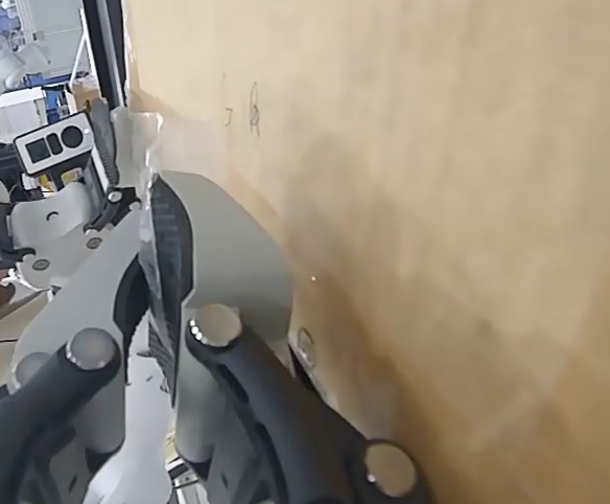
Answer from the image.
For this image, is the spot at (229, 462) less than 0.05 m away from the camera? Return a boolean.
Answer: False
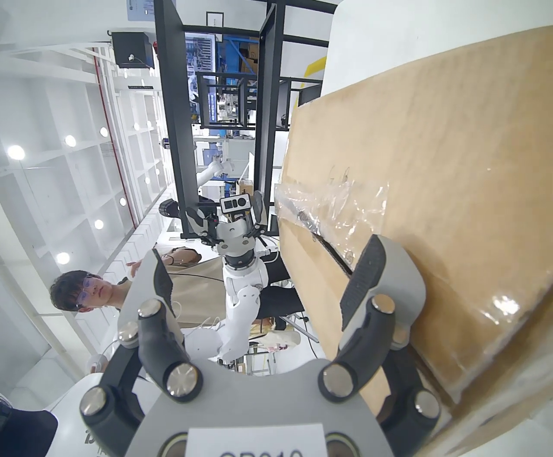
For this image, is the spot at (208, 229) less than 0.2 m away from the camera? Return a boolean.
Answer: False
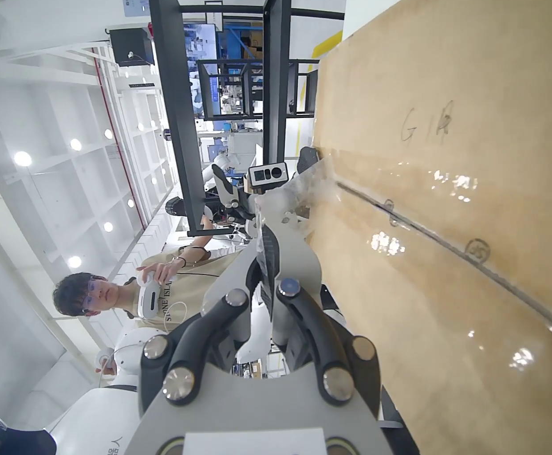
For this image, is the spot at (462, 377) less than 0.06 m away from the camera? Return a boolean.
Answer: False
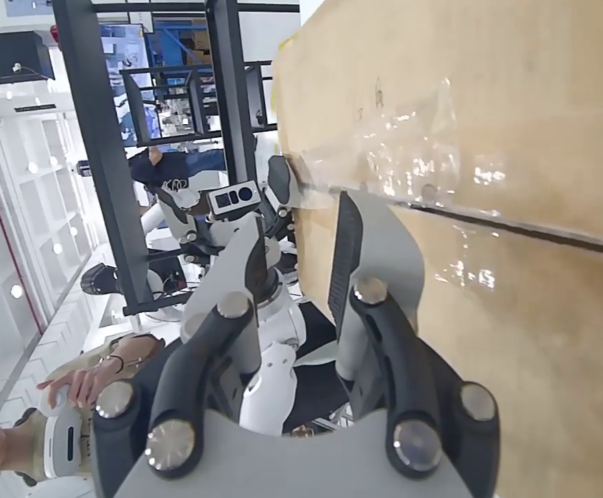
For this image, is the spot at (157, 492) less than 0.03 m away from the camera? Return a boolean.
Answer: False
